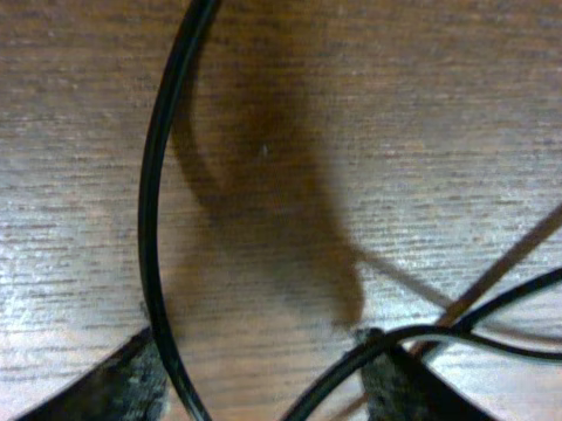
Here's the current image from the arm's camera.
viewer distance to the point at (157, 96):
7.1 centimetres
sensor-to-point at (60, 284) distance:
9.1 centimetres
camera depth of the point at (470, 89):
7.6 centimetres
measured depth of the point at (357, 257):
9.4 centimetres
